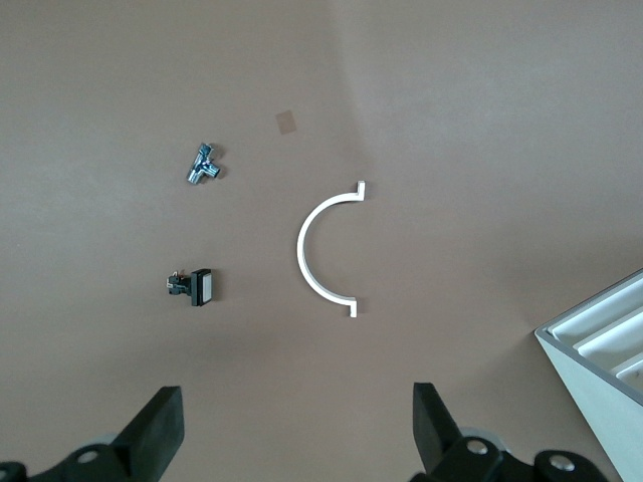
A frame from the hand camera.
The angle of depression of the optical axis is 83°.
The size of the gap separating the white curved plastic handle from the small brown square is 10.7 cm.
